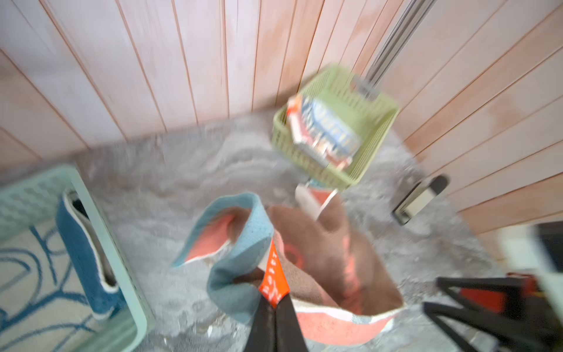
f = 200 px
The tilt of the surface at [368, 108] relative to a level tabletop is 84 deg.
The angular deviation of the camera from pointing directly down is 32 deg.
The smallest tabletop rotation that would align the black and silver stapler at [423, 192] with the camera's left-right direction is 39 deg.
